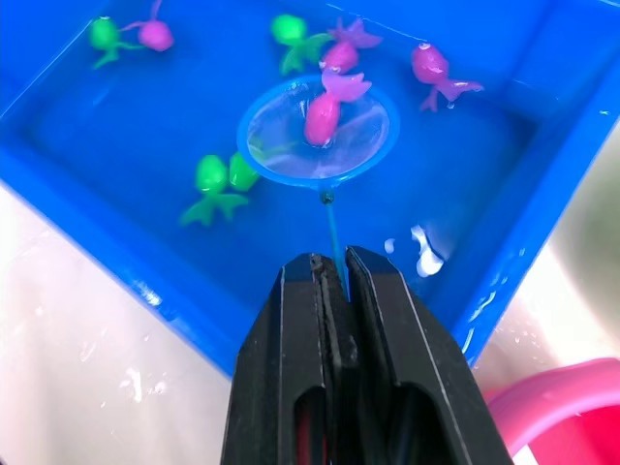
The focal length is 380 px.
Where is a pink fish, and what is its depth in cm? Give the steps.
Pixel: (323, 117)
Edges: (305, 135), (349, 75)
Size in pixels = √((349 - 305)² + (135 - 75)²) = 74 px
Actual size ≈ 3.6 cm
Distance = focal length × actual size / size in pixels = 380 × 3.6 / 74 = 18.5 cm
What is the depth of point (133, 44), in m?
0.249
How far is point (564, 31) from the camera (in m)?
0.163
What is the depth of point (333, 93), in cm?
17.7
